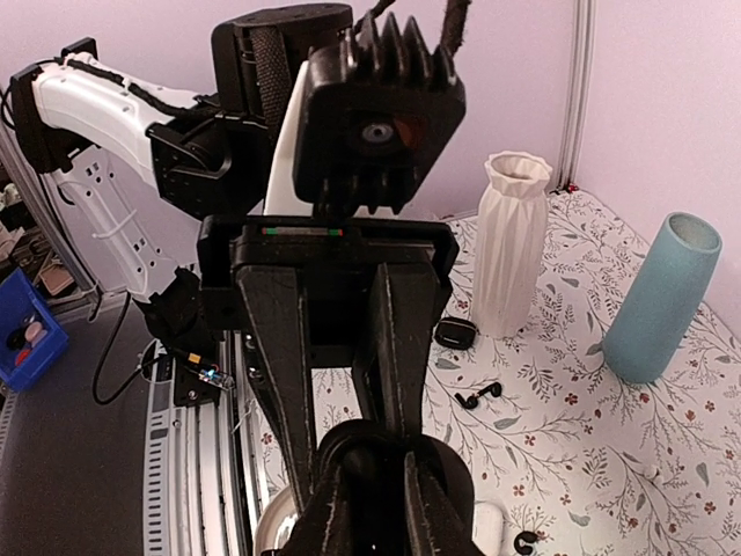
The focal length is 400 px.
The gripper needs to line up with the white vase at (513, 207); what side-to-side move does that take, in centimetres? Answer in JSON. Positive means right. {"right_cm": 14.2}
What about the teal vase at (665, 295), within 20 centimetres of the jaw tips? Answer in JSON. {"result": false}
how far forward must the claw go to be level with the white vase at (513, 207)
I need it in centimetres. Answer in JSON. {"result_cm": 30.7}
